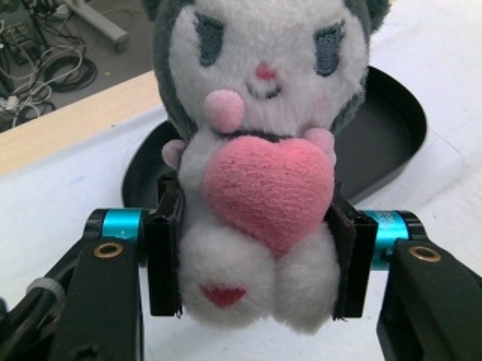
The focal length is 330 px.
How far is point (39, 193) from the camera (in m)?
0.31
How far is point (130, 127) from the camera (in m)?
0.35
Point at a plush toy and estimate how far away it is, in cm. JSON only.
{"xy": [261, 60], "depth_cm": 6.2}
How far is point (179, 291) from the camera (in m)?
0.07
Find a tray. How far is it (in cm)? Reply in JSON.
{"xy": [381, 139], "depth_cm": 32.7}
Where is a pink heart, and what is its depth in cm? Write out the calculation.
Pixel: (268, 181)
Edge pixels: (220, 149), (322, 218)
Apparent size = sqrt((322 - 220)^2 + (218 - 149)^2) = 123 px
True size: about 2.3 cm
Depth = focal length * true size / apparent size = 330 * 2.3 / 123 = 6.2 cm
